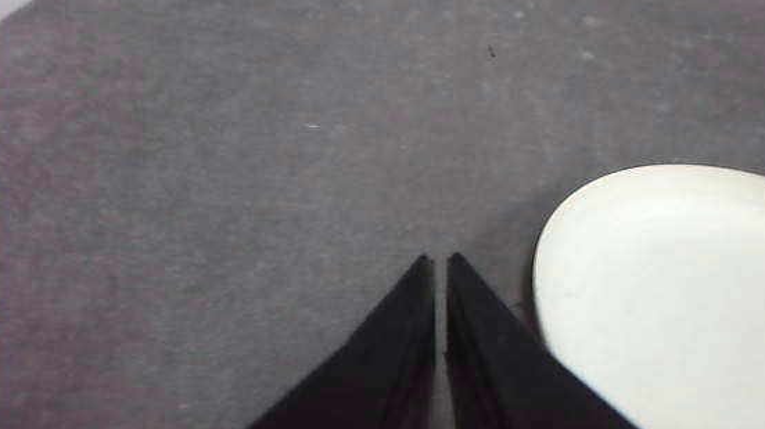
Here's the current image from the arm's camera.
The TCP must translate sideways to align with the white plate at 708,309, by 4.8 in to the right.
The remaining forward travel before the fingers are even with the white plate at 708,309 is 5.3 in.
